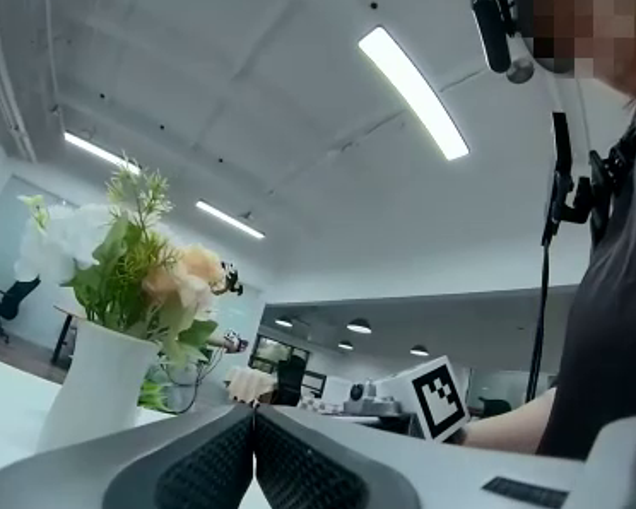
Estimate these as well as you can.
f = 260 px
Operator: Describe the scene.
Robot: A low, tilted view shows a bright indoor room with a white ceiling and long light fixtures. Flowers and greenery stand on the left, and a person in a dark top is on the right. Dark gripper jaws are at the bottom of the view.
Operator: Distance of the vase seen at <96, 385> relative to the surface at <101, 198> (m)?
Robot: 4.402 m.
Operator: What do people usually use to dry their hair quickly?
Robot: A hair dryer
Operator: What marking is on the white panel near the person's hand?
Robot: A black-and-white square marker pattern
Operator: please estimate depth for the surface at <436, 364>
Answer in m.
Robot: 0.215 m.
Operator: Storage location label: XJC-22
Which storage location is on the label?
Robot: The storage location is XJC-22.
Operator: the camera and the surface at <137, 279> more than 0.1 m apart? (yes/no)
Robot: Yes.
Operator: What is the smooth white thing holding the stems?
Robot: It is a white vase.
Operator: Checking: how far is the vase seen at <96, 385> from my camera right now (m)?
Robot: 0.137 m.
